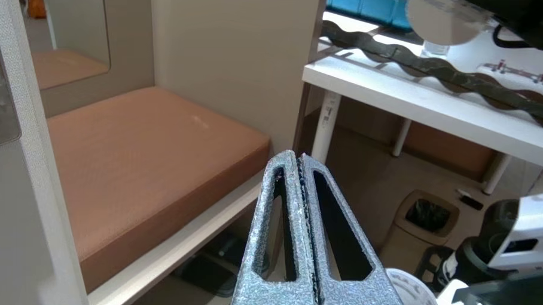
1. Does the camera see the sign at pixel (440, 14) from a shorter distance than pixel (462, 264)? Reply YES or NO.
YES
